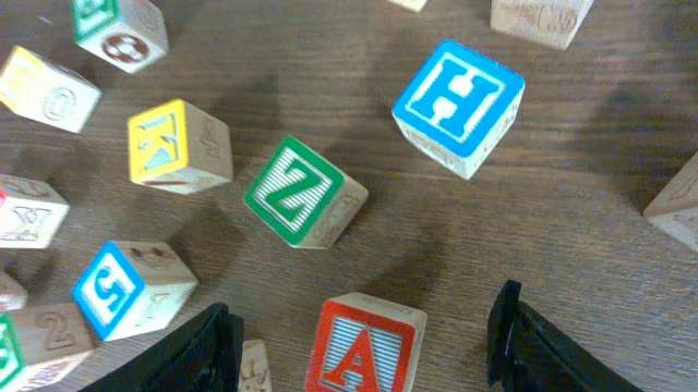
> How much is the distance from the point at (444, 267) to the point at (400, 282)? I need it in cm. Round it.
2 centimetres.
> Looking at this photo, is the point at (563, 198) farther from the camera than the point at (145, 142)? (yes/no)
No.
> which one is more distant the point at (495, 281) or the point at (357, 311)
The point at (495, 281).
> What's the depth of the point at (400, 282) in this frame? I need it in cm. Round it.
14 centimetres.
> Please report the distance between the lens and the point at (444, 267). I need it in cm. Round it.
13 centimetres.
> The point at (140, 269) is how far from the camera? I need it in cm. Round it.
15 centimetres.
